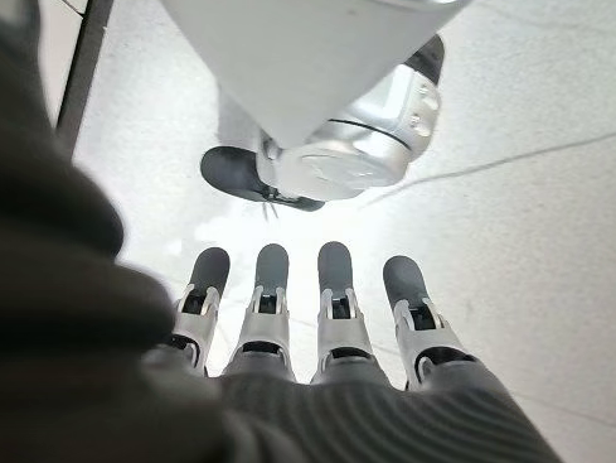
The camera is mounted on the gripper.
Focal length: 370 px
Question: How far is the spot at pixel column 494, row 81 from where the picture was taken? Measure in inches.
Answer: Approx. 20.7 inches.

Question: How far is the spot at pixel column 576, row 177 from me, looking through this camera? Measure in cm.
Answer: Approx. 54.2 centimeters.

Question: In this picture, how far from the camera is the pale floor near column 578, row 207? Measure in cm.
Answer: Approx. 54.6 centimeters.

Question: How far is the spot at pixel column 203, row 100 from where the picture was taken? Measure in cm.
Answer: Approx. 50.3 centimeters.

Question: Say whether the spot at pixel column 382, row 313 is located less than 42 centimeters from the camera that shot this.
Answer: No.

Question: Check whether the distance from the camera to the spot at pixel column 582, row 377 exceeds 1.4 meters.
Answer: No.

